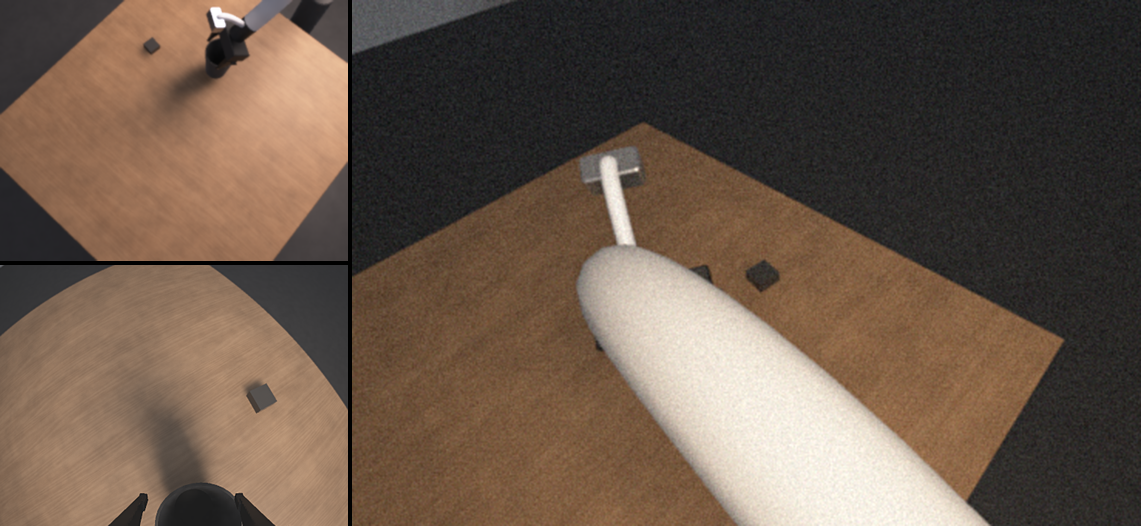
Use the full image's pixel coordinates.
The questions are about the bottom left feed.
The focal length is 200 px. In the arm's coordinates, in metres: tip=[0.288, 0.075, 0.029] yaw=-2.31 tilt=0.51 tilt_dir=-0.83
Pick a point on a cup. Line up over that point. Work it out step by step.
Cup: at (198, 512)
Going straight down, the gripper lands at: (187, 489)
Gap right in the picture ≈ 0.018 m
Gap up in the picture ≈ -0.040 m
Picture right, in the arm's axes = (cos(yaw), sin(yaw)) = (cos(-2.31), sin(-2.31)) = (-0.674, -0.739)
Picture up, in the arm's axes = (-sin(yaw), cos(yaw)) = (0.739, -0.674)
Move = gap right × picture right + gap up × picture up = 0.018 × (-0.674, -0.739) + (-0.040) × (0.739, -0.674) = (-0.042, 0.014) m
Target = tip + move = (0.288, 0.075) + (-0.042, 0.014) = (0.246, 0.089) m
Distance to move = √((-0.042)² + 0.014²) = 0.044 m
Lined up before moving (within 0.02 m)? 0.044 ≥ 0.02, so no
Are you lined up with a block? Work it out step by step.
Block: at (261, 398)
Going straight down, the gripper lands at: (187, 489)
Gap right in the picture ≈ 0.121 m
Gap up in the picture ≈ 0.136 m
Picture right, in the arm's axes = (cos(yaw), sin(yaw)) = (cos(-2.31), sin(-2.31)) = (-0.674, -0.739)
Picture up, in the arm's axes = (-sin(yaw), cos(yaw)) = (0.739, -0.674)
Move = gap right × picture right + gap up × picture up = 0.121 × (-0.674, -0.739) + 0.136 × (0.739, -0.674) = (0.019, -0.181) m
Target = tip + move = (0.288, 0.075) + (0.019, -0.181) = (0.307, -0.106) m
Distance to move = √(0.019² + (-0.181)²) = 0.182 m
Lined up (within 0.02 m)? 0.182 ≥ 0.02, so no
